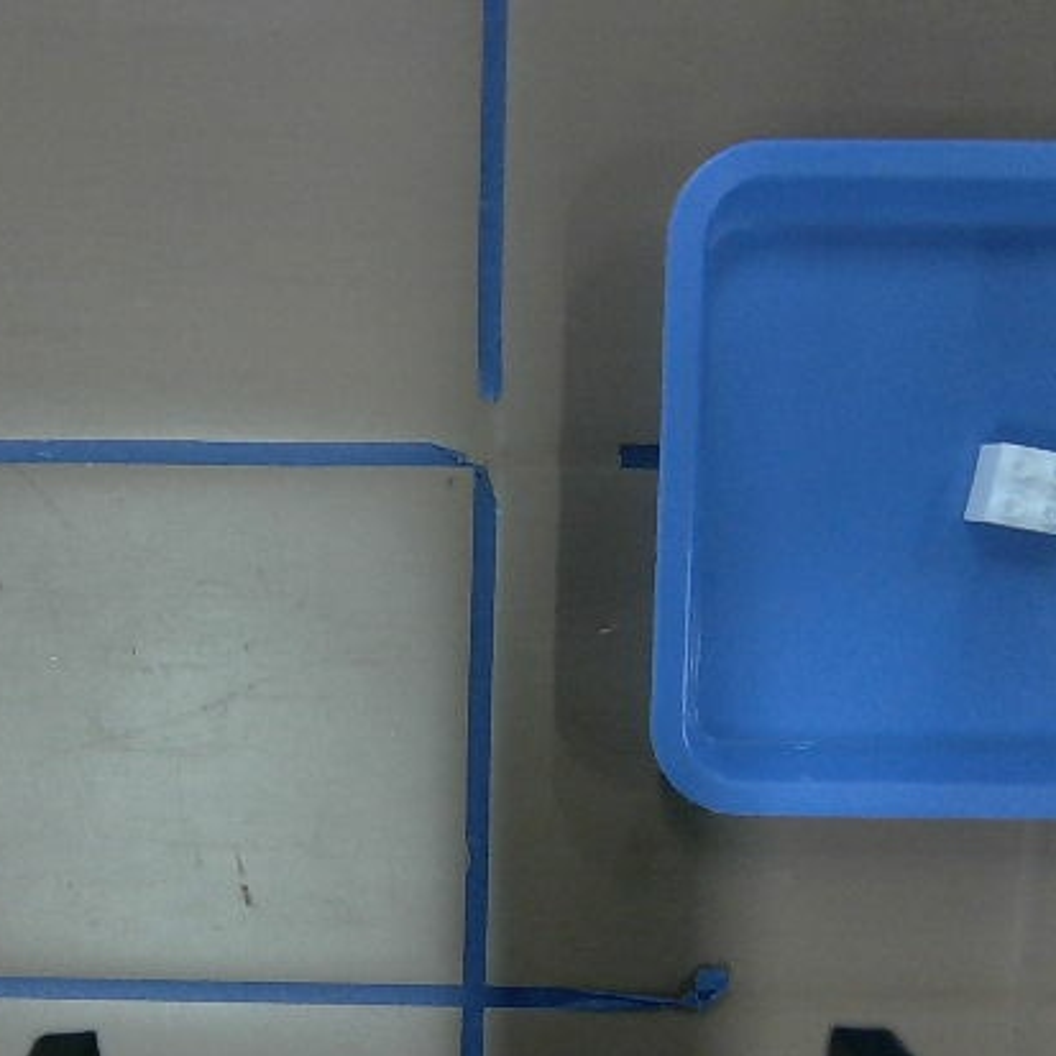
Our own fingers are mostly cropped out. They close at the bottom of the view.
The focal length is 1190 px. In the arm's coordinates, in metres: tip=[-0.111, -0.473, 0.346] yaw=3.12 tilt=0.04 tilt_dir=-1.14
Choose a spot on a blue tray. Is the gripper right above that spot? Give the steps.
Blue tray: at (891, 305)
Going straight down, the gripper lands at: (428, 688)
Gap right in the picture ≈ 0.194 m
Gap up in the picture ≈ 0.156 m
Picture right, in the arm's axes = (cos(yaw), sin(yaw)) = (cos(3.12), sin(3.12)) = (-1.000, 0.022)
Picture up, in the arm's axes = (-sin(yaw), cos(yaw)) = (-0.022, -1.000)
Move = gap right × picture right + gap up × picture up = 0.194 × (-1.000, 0.022) + 0.156 × (-0.022, -1.000) = (-0.197, -0.152) m
Target = tip + move = (-0.111, -0.473) + (-0.197, -0.152) = (-0.308, -0.625) m
Distance to move = √((-0.197)² + (-0.152)²) = 0.249 m
Lined up (within 0.02 m)? 0.249 ≥ 0.02, so no
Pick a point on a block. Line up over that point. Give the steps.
Block: at (1021, 484)
Going straight down, the gripper lands at: (428, 688)
Gap right in the picture ≈ 0.240 m
Gap up in the picture ≈ 0.081 m
Picture right, in the arm's axes = (cos(yaw), sin(yaw)) = (cos(3.12), sin(3.12)) = (-1.000, 0.022)
Picture up, in the arm's axes = (-sin(yaw), cos(yaw)) = (-0.022, -1.000)
Move = gap right × picture right + gap up × picture up = 0.240 × (-1.000, 0.022) + 0.081 × (-0.022, -1.000) = (-0.242, -0.076) m
Target = tip + move = (-0.111, -0.473) + (-0.242, -0.076) = (-0.353, -0.549) m
Distance to move = √((-0.242)² + (-0.076)²) = 0.254 m
Lined up to begin with (within 0.02 m)? 0.254 ≥ 0.02, so no
